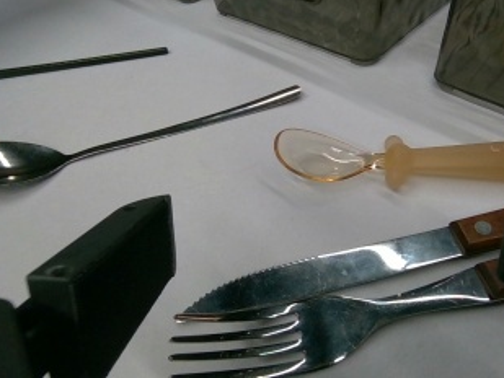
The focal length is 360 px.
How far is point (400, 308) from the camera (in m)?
0.12
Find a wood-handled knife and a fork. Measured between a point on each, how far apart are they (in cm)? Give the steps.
Wood-handled knife: pixel (338, 274), depth ≈ 13.2 cm
Fork: pixel (313, 331), depth ≈ 12.0 cm
Offset across the image ≈ 1.9 cm
Depth offset = 13.2 - 12.0 = 1.2 cm
Straight-line distance = √(offset across the image² + depth offset²) = √(1.9² + 1.2²) = 2.2 cm
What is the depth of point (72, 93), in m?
0.23
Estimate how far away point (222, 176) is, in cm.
17.2
